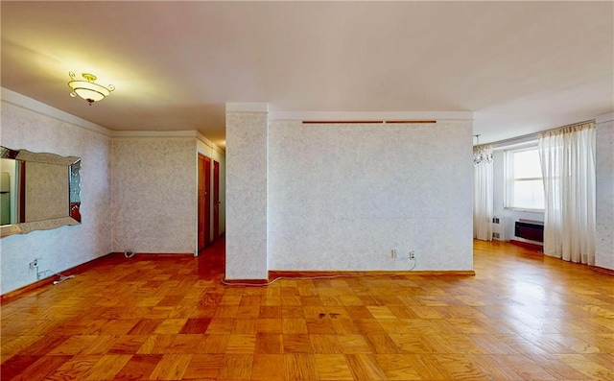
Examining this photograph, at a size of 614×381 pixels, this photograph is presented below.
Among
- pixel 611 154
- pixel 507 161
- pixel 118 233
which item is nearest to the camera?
pixel 611 154

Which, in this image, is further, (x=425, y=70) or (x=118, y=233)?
(x=118, y=233)

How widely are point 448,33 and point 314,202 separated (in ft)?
8.87

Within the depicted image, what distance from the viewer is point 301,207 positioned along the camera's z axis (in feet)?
13.5

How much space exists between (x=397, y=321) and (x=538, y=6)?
9.16 feet

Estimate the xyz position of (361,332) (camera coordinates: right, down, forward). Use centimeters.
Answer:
(50, 132, 245)

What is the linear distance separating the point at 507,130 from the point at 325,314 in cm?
530

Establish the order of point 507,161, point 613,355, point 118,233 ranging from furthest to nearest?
1. point 507,161
2. point 118,233
3. point 613,355

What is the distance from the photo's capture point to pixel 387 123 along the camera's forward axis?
4.16 meters

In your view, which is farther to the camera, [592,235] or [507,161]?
[507,161]

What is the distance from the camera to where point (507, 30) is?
2.04 m

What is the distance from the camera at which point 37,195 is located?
3.63m

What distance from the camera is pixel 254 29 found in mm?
2018

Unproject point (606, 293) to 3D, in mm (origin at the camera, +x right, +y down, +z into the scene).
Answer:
(3817, 1307, 3348)

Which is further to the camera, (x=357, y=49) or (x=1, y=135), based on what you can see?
(x=1, y=135)

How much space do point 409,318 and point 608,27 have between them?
2938 millimetres

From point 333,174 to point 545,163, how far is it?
4578 mm

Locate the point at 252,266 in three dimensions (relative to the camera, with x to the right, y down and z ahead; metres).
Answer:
(-0.76, 1.07, 3.71)

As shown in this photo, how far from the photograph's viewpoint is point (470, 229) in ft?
13.6

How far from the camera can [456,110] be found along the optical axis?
407 cm

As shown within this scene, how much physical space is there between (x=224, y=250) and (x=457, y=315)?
15.4ft

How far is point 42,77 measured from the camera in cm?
283

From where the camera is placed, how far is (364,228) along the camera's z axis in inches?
164
